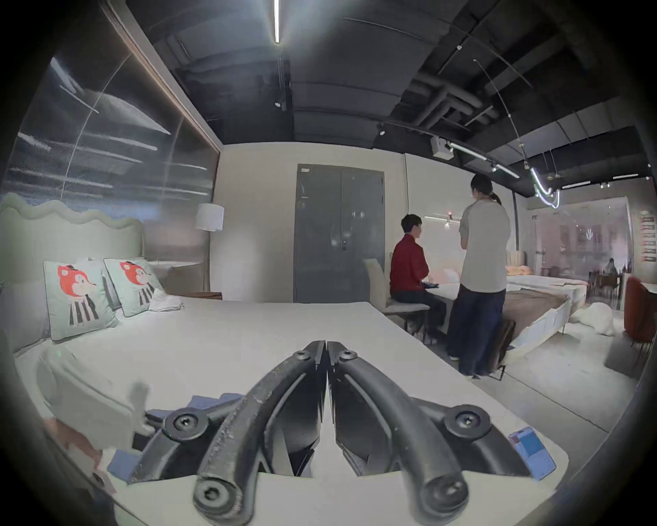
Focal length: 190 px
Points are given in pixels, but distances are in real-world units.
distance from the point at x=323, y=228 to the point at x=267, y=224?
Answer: 0.86 m.
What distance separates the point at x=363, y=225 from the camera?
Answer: 2.97 m.
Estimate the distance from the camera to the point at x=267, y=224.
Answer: 2.78 m.
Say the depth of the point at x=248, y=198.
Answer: 2.72 m.
